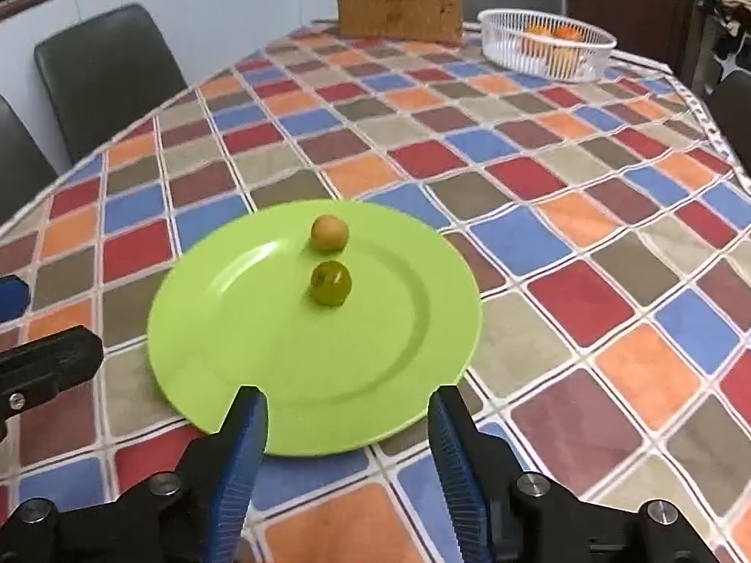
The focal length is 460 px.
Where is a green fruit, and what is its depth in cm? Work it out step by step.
Pixel: (330, 287)
Edges: (326, 305), (335, 261)
Apparent span = sqrt((335 - 326)^2 + (305 - 261)^2) = 45 px
Real span ≈ 3.0 cm
Distance from the camera = focal length * real span / apparent span = 460 * 3.0 / 45 = 30.7 cm
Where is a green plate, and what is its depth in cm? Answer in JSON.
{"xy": [350, 373], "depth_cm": 27.0}
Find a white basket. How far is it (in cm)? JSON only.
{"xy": [532, 53], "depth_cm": 65.6}
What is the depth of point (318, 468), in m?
0.23
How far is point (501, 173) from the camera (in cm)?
43.5
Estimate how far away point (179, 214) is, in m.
0.41
